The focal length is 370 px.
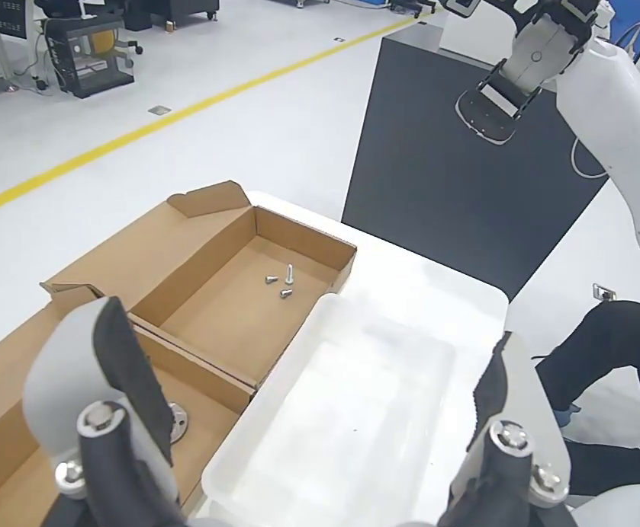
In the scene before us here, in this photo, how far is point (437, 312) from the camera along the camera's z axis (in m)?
0.651

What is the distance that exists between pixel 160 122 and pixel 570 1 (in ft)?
8.773

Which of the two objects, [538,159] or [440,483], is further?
[538,159]

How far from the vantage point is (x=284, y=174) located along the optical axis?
7.581 ft

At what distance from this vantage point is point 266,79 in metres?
3.371

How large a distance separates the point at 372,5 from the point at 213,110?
5.047 m

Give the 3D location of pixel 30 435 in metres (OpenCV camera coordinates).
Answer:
(-0.342, 0.199, 0.384)

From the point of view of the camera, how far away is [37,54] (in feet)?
8.648

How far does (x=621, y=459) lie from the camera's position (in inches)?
31.37

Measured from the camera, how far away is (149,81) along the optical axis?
299.6 centimetres

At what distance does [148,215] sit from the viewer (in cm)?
78.2

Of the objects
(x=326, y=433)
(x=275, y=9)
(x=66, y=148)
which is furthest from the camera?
(x=275, y=9)

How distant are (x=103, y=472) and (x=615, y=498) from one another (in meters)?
0.530

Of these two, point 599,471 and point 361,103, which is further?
point 361,103

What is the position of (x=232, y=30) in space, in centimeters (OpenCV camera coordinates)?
(-97.6, -258.5, 430.5)

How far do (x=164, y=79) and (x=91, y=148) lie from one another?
116.9 cm

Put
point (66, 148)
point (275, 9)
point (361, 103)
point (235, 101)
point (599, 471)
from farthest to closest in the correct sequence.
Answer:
point (275, 9) → point (361, 103) → point (235, 101) → point (66, 148) → point (599, 471)

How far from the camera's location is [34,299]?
1.373 m

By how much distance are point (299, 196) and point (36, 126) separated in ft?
5.682

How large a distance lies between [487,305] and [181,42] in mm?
4173

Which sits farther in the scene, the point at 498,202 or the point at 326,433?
the point at 498,202

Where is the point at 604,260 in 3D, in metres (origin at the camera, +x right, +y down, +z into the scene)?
(1.656, -0.025, 2.126)

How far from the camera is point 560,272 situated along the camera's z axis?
196.8 cm
